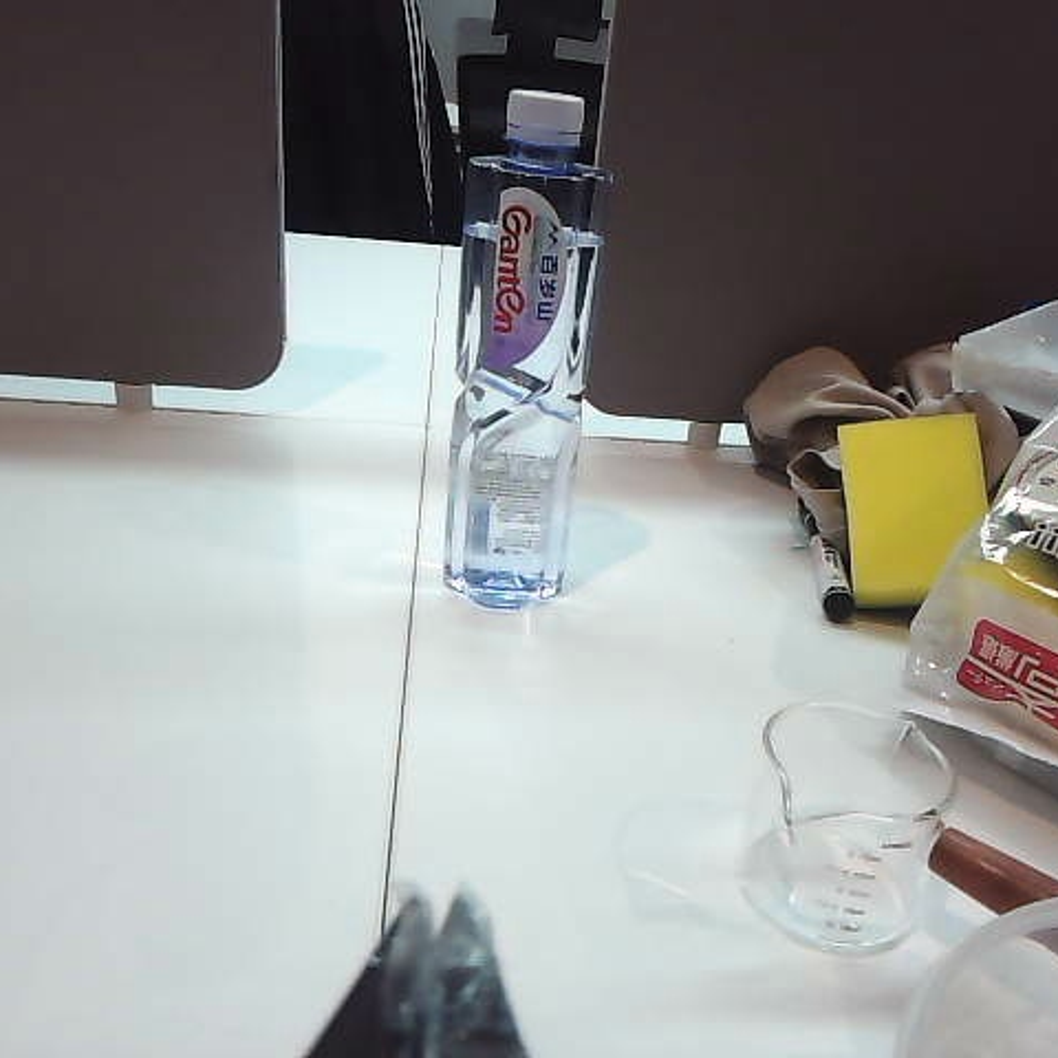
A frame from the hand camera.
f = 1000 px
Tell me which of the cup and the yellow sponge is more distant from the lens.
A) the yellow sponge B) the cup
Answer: A) the yellow sponge
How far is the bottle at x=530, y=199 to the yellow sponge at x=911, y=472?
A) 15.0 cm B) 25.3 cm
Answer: B) 25.3 cm
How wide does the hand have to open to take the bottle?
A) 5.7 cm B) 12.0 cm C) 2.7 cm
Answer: A) 5.7 cm
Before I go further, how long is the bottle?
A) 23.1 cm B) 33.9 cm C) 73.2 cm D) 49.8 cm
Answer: A) 23.1 cm
